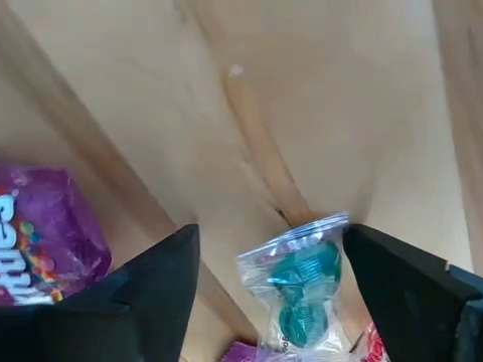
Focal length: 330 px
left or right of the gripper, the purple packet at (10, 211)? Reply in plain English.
Looks like left.
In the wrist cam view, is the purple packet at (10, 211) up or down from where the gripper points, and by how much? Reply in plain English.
0.6 inches up in the tool frame.
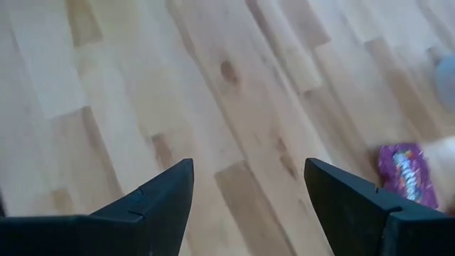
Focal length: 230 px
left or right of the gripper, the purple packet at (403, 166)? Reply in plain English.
Looks like right.
